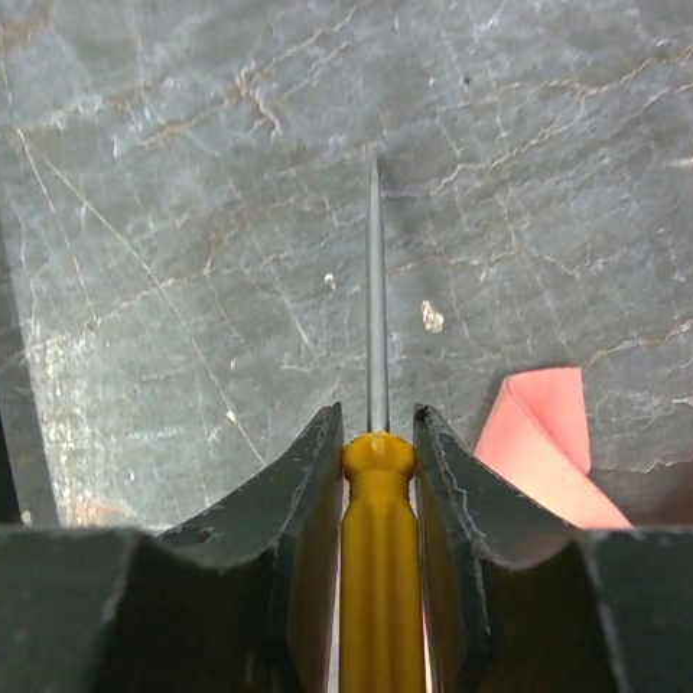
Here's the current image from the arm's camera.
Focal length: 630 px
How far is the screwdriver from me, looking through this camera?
about 10 centimeters
